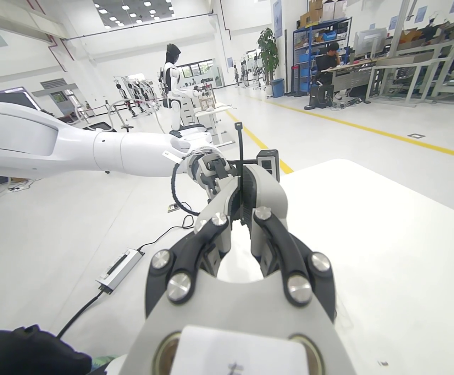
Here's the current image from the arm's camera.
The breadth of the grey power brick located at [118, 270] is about one hundred twenty-six millimetres.
